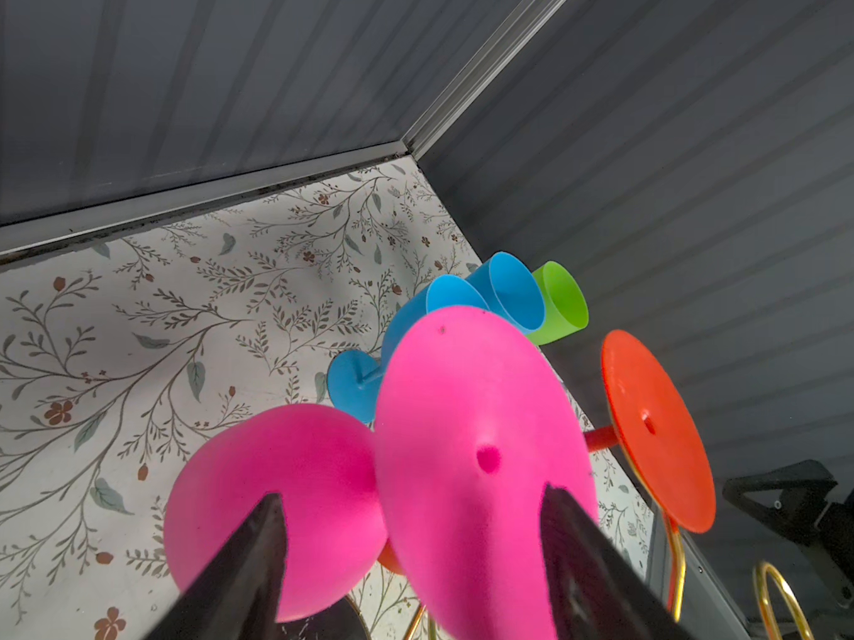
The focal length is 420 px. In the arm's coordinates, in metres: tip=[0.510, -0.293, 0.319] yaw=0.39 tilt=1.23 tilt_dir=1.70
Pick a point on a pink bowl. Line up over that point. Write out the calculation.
Pink bowl: at (301, 451)
Going straight down, the gripper lands at: (409, 516)
Offset right in the picture ~ 0.001 m
Offset up in the picture ~ 0.031 m
Picture right, in the arm's axes = (cos(yaw), sin(yaw)) = (cos(0.39), sin(0.39)) = (0.925, 0.380)
Picture up, in the arm's axes = (-sin(yaw), cos(yaw)) = (-0.380, 0.925)
Move = offset right * picture right + offset up * picture up = 0.001 * (0.925, 0.380) + 0.031 * (-0.380, 0.925) = (-0.011, 0.029) m
New position = tip + move = (0.510, -0.293) + (-0.011, 0.029) = (0.499, -0.264) m
Distance to move = sqrt((-0.011)**2 + 0.029**2) = 0.031 m
Lined up to begin with (within 0.02 m)? 0.031 >= 0.02, so no
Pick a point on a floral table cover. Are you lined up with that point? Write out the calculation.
Floral table cover: at (16, 401)
Going straight down, the gripper lands at: (409, 516)
Offset right in the picture ~ -0.113 m
Offset up in the picture ~ 0.099 m
Picture right, in the arm's axes = (cos(yaw), sin(yaw)) = (cos(0.39), sin(0.39)) = (0.925, 0.380)
Picture up, in the arm's axes = (-sin(yaw), cos(yaw)) = (-0.380, 0.925)
Move = offset right * picture right + offset up * picture up = -0.113 * (0.925, 0.380) + 0.099 * (-0.380, 0.925) = (-0.142, 0.049) m
New position = tip + move = (0.510, -0.293) + (-0.142, 0.049) = (0.368, -0.244) m
Distance to move = sqrt((-0.142)**2 + 0.049**2) = 0.150 m
Lined up (within 0.02 m)? 0.150 >= 0.02, so no
